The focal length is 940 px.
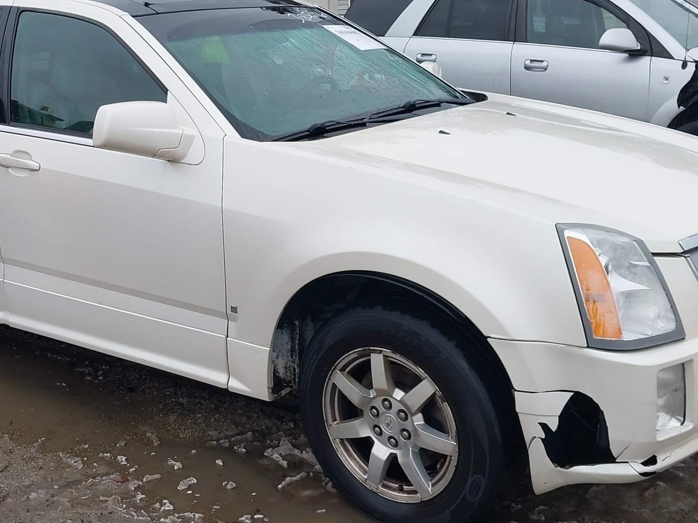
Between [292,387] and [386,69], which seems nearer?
[292,387]

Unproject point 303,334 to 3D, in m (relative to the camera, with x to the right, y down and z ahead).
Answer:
(-0.17, 0.27, 3.55)

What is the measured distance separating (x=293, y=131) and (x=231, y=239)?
516mm

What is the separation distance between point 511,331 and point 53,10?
2.53 meters

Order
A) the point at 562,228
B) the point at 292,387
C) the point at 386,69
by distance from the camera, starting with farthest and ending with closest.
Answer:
the point at 386,69
the point at 292,387
the point at 562,228

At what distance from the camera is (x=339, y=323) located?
10.6ft

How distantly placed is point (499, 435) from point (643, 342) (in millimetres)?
521

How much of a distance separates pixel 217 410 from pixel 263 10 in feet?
6.15

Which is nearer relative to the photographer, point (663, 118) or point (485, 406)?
point (485, 406)

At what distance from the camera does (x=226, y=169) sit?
11.2 feet

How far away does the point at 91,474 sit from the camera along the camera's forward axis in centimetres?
374

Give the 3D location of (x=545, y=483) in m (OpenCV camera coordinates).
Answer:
(0.61, 0.69, 3.00)

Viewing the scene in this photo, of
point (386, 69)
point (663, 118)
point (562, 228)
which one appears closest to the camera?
point (562, 228)

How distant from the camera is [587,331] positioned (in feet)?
9.20

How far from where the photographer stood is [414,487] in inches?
128

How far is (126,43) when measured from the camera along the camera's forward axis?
3.78m

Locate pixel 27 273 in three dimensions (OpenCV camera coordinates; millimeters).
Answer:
(-1419, 54, 4058)

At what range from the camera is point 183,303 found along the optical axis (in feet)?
11.8

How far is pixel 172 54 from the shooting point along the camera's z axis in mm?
3720

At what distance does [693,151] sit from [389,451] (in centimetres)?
177

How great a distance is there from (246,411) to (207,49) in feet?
5.39

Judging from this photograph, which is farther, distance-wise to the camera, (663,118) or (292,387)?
(663,118)

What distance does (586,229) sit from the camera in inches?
114
